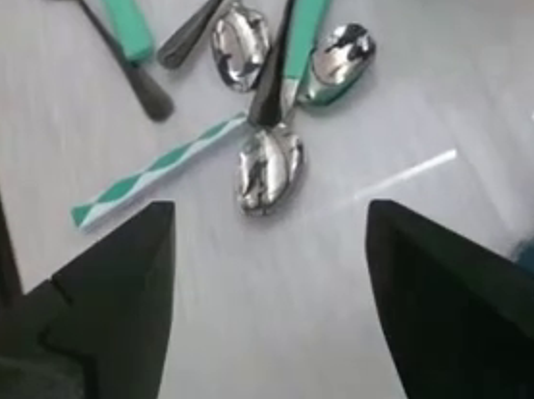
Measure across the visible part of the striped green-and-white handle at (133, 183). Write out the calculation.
Real size ~ 11.9 cm
Edges: (73, 222), (240, 114)
Size in the image = sqrt((240 - 73)**2 + (222 - 114)**2) = 199 px
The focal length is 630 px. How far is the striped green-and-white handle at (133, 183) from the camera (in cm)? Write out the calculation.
Depth = focal length * real size / size in the image = 630 * 11.9 / 199 = 37.7 cm
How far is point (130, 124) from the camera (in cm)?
39.3
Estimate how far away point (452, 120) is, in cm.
34.5
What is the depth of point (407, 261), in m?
0.088
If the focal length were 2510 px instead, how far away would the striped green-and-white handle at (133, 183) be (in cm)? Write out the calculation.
Depth = focal length * real size / size in the image = 2510 * 11.9 / 199 = 150.1 cm
